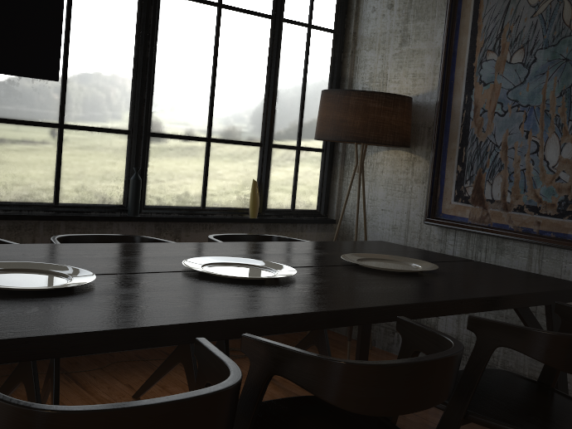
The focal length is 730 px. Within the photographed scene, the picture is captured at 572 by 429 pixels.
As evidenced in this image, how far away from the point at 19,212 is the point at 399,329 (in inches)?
120

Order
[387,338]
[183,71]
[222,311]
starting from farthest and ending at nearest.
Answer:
[387,338] > [183,71] > [222,311]

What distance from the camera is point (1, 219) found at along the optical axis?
4.67 metres

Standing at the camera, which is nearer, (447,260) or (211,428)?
(211,428)

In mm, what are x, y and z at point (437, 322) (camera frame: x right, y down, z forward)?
(1164, 829, 5671)

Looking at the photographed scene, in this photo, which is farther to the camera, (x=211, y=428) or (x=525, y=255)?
(x=525, y=255)

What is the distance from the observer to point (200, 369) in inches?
85.7

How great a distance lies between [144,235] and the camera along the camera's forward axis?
5.38 metres

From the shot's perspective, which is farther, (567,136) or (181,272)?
(567,136)

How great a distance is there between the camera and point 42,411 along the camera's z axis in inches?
61.1

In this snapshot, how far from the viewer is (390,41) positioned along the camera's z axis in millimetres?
6101

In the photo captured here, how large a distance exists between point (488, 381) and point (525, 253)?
74.2 inches

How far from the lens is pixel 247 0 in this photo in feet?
19.0

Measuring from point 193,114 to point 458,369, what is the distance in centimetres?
369

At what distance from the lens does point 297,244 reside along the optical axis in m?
4.55

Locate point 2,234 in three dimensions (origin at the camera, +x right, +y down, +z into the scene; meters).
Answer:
(-1.83, 0.13, 4.74)

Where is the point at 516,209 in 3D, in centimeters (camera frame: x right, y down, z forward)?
(158, -3, 507)

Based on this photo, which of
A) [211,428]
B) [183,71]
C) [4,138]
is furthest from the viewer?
[183,71]

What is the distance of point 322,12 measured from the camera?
6280 mm

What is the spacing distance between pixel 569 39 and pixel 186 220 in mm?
2942

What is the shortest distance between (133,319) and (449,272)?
2.12 metres

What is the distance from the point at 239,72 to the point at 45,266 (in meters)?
3.22

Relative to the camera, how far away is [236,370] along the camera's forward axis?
6.38 ft
